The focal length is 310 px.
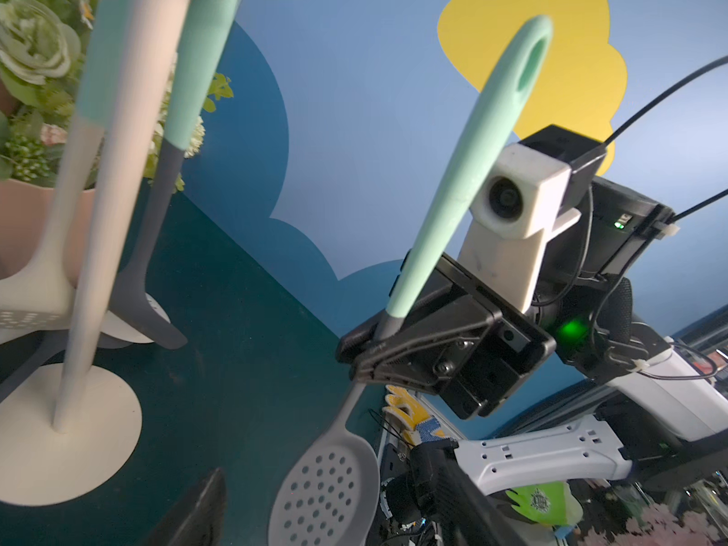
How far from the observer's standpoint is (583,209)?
203mm

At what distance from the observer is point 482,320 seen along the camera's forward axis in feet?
0.587

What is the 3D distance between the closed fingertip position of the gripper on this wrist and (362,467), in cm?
16.0

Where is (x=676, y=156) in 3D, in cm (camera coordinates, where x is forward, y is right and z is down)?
(54.0, 47.6, -16.6)

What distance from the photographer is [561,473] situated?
1.352 feet

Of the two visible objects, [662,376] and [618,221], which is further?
[662,376]

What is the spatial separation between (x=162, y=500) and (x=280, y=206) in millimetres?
525

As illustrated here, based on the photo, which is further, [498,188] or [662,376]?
[662,376]

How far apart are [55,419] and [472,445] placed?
502 millimetres

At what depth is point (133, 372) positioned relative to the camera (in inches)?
13.64

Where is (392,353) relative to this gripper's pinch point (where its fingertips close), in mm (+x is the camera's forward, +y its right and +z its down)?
(76, 25, -15)

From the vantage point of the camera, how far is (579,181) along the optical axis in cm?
16.4

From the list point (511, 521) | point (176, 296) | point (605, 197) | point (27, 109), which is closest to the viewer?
point (605, 197)

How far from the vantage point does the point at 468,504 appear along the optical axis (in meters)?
0.074

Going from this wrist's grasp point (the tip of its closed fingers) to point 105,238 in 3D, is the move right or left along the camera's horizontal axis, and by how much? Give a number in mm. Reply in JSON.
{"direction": "left", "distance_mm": 133}

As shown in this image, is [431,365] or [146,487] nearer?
[431,365]

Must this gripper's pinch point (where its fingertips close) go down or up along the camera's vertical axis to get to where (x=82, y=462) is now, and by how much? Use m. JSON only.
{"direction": "down", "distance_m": 0.116}

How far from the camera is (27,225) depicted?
24.2cm

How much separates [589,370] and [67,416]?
460mm

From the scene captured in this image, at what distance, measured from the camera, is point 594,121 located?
542 millimetres

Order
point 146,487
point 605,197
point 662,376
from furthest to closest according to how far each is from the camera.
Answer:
1. point 662,376
2. point 146,487
3. point 605,197

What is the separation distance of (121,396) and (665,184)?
83.6cm

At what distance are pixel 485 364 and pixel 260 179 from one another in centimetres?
60.4

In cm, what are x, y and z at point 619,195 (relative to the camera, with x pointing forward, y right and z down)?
(21.2, 15.6, -4.4)

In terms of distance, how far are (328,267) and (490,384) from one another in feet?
1.753

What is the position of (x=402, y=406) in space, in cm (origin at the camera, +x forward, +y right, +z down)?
(65.4, 7.9, 27.2)

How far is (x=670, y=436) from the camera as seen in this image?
376 mm
